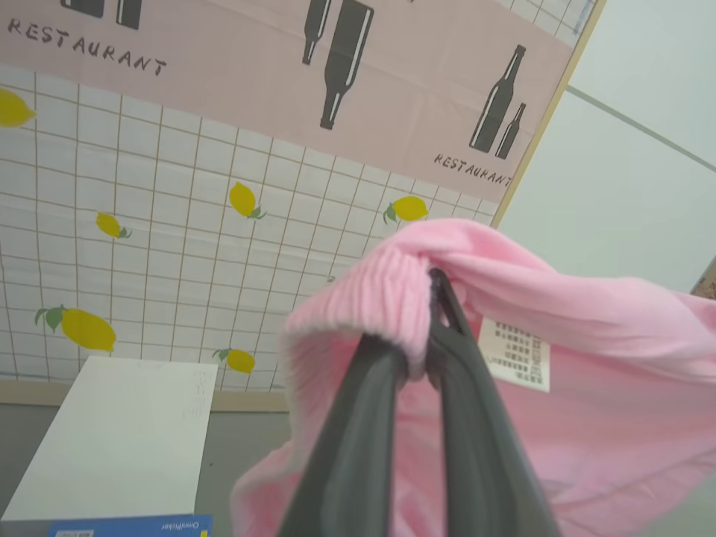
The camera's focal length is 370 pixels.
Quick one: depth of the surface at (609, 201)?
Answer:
About 97.5 cm.
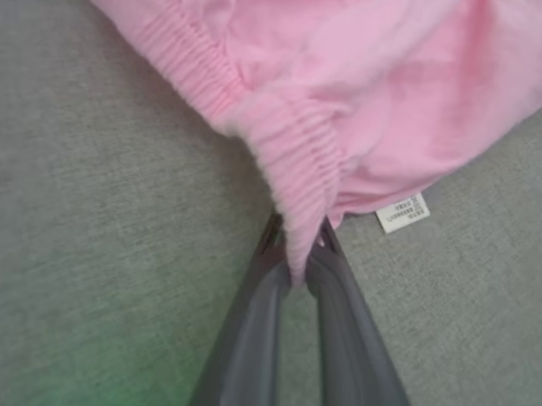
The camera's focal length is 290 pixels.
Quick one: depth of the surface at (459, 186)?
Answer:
About 12.9 cm.
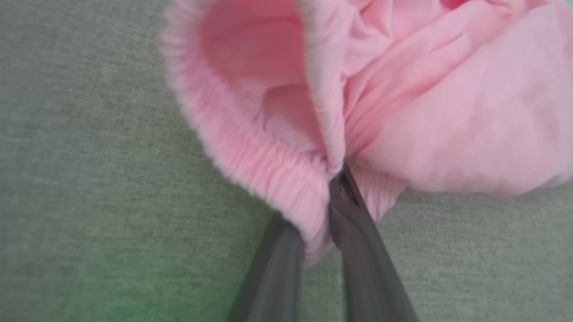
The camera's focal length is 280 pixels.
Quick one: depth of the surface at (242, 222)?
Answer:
About 9.0 cm.
